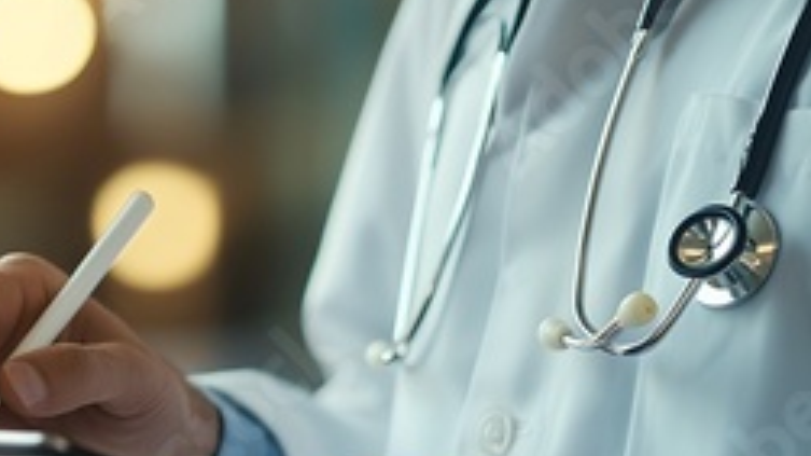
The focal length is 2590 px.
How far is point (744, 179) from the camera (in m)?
1.081
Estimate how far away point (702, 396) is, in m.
1.089
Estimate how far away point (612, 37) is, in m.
1.233
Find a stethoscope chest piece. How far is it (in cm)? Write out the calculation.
Position in the image: (725, 250)
Opposite edges: (680, 273), (777, 228)
Apparent size = sqrt((777 - 680)**2 + (273 - 228)**2) = 107 px
Physical size ~ 4.4 cm
Depth = focal length * physical size / apparent size = 2590 * 4.4 / 107 = 106.5 cm
